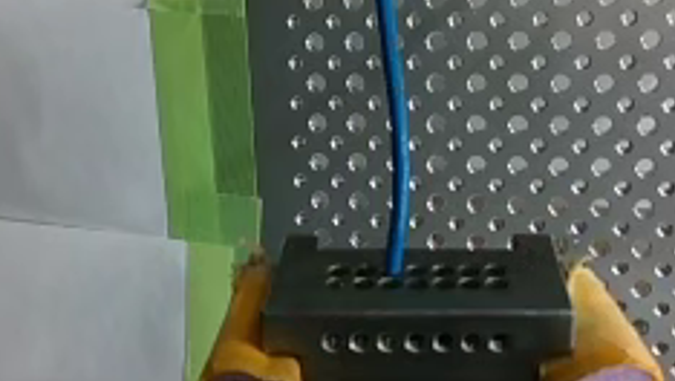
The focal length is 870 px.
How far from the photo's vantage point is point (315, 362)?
12.1cm

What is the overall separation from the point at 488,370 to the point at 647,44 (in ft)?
1.030

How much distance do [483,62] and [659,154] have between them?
9.4 centimetres

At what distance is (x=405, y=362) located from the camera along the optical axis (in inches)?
4.69

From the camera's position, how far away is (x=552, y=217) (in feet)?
1.371

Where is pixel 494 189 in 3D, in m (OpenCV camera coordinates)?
(0.077, -0.001, 0.423)

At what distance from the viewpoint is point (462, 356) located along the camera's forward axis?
0.387ft

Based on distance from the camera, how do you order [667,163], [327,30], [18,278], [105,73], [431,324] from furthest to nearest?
[18,278] → [105,73] → [327,30] → [667,163] → [431,324]

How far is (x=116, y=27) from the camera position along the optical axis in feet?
1.479

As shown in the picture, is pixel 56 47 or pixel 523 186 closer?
pixel 523 186

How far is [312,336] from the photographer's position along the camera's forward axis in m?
0.119

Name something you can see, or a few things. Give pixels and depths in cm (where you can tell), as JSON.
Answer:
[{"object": "blue cable", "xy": [393, 99]}, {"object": "connector", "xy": [416, 310], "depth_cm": 11.6}]

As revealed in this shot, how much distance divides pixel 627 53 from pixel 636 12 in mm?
19

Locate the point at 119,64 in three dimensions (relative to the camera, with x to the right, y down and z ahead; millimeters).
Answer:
(-111, -64, 455)

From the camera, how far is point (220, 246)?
463 mm

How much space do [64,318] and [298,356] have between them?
1.350ft

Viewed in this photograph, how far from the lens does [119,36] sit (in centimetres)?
45.2

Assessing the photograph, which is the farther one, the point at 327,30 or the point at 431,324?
the point at 327,30
